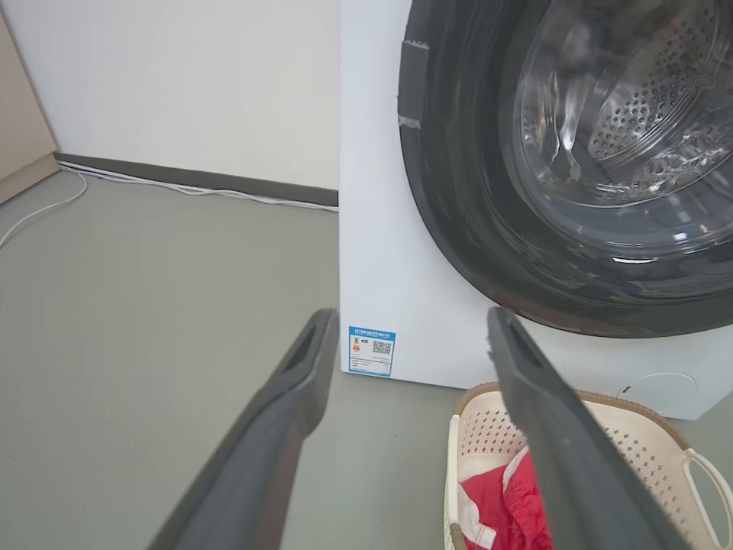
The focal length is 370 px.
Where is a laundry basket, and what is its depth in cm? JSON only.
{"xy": [485, 440], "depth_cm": 51.8}
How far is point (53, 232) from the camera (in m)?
0.808
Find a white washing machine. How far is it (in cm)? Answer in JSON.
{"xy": [624, 159], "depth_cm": 38.7}
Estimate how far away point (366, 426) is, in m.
0.562
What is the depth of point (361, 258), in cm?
45.5
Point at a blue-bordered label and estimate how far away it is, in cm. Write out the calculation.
Pixel: (370, 342)
Opposite edges: (349, 349), (392, 354)
Size in pixels = √((392 - 349)² + (354 - 349)²) = 43 px
Physical size ≈ 6.6 cm
Distance from the camera = focal length · physical size / size in pixels = 370 · 6.6 / 43 = 56.8 cm
